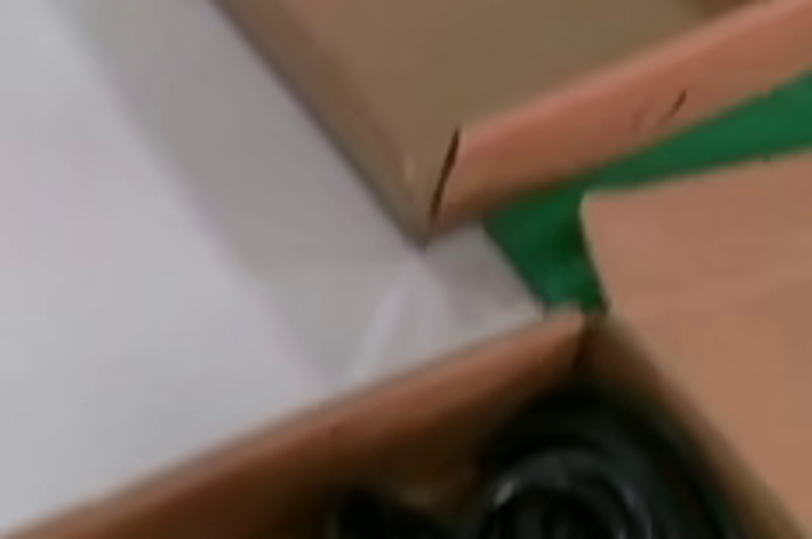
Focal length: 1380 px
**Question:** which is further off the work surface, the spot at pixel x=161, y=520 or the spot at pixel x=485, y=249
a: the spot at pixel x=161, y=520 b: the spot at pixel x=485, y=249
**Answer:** a

